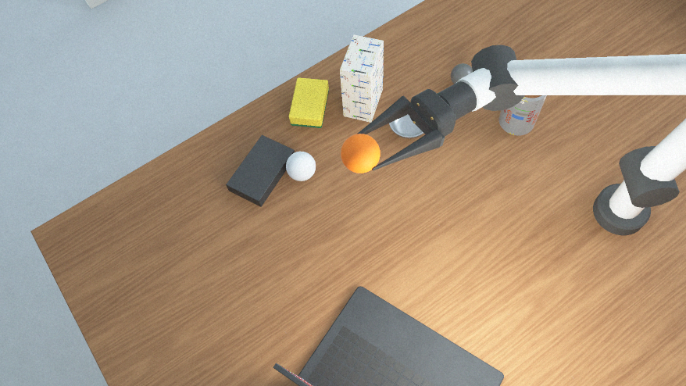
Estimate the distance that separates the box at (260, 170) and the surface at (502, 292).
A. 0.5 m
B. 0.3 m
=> A
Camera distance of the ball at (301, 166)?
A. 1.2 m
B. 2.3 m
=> A
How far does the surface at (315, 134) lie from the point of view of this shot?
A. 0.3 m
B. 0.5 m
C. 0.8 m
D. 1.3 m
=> D
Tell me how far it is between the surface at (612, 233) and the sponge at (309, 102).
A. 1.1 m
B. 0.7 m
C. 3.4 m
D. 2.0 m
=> B
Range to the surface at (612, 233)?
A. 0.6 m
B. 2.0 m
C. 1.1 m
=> C
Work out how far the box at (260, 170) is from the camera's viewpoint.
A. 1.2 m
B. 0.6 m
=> A
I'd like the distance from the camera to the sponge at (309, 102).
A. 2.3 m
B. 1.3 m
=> B
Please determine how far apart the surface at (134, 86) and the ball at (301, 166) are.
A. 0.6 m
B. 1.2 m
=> B
